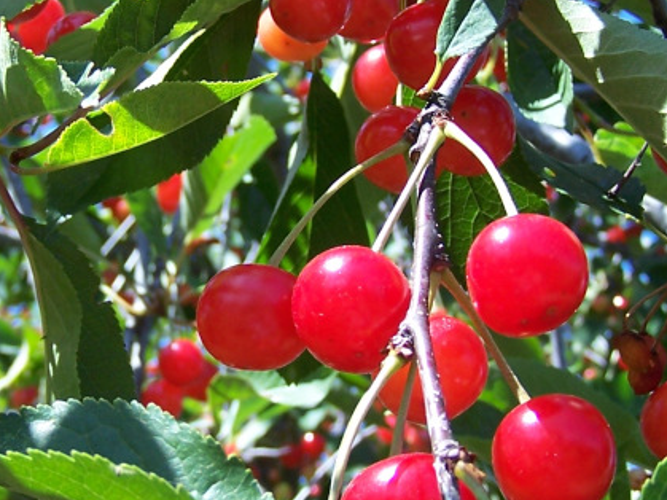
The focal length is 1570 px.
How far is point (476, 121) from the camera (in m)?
0.351
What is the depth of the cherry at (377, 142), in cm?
37.4
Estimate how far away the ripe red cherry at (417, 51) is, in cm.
35.2
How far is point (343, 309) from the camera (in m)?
0.257
